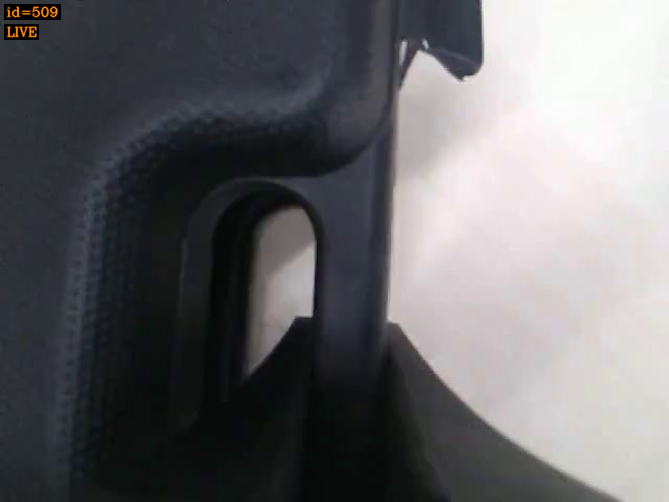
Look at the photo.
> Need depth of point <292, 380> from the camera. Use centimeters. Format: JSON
{"estimate_cm": 8.7}
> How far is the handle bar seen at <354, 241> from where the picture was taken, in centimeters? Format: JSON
{"estimate_cm": 9.8}
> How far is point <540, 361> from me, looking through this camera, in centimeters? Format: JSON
{"estimate_cm": 17.5}
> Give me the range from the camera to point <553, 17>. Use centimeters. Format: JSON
{"estimate_cm": 18.8}
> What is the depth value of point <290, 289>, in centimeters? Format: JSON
{"estimate_cm": 17.2}
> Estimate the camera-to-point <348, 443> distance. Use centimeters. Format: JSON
{"estimate_cm": 9.5}
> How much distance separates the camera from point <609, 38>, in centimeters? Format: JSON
{"estimate_cm": 18.7}
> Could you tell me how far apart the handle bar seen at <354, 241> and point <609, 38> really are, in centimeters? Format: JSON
{"estimate_cm": 14.9}
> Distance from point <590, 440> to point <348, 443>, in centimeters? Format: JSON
{"estimate_cm": 11.8}
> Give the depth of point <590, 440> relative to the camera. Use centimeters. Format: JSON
{"estimate_cm": 17.3}
